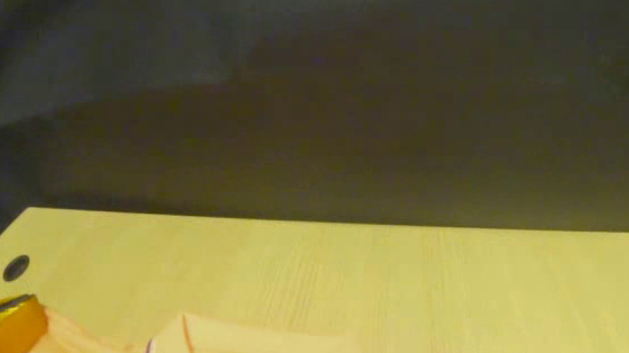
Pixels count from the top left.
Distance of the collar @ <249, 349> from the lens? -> 9.6 in
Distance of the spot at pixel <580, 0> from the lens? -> 7.6 in
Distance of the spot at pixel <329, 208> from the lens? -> 15.1 in
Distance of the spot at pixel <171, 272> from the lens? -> 13.5 in
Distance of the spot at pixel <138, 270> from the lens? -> 13.8 in
